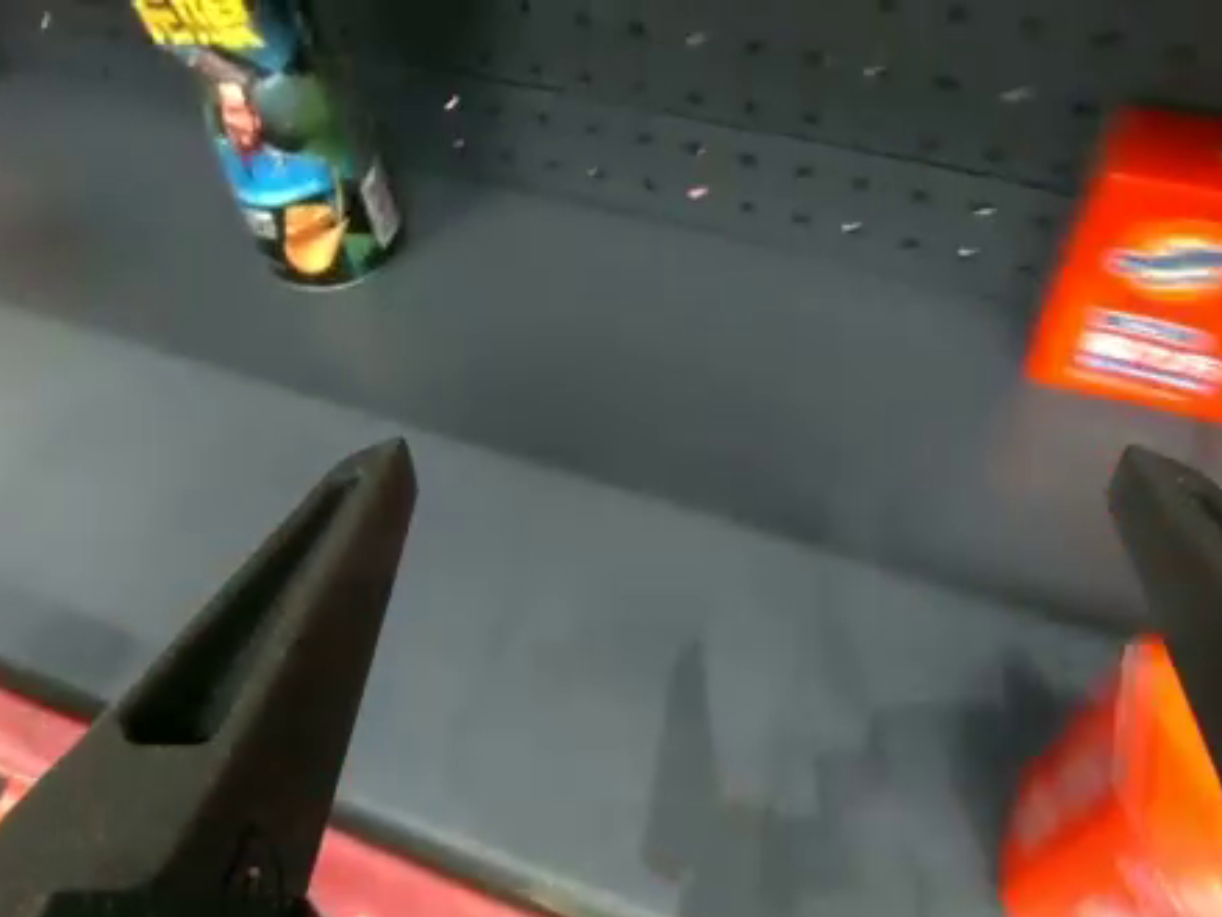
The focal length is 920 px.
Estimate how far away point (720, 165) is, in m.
0.43
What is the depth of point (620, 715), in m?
0.31
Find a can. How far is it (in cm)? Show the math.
Position in the image: (298, 154)
Edges: (218, 154), (340, 93)
Size in pixels = √((340 - 218)² + (154 - 93)²) = 136 px
Actual size ≈ 5.7 cm
Distance from the camera = focal length · actual size / size in pixels = 920 · 5.7 / 136 = 38.6 cm
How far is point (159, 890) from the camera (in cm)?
6.3
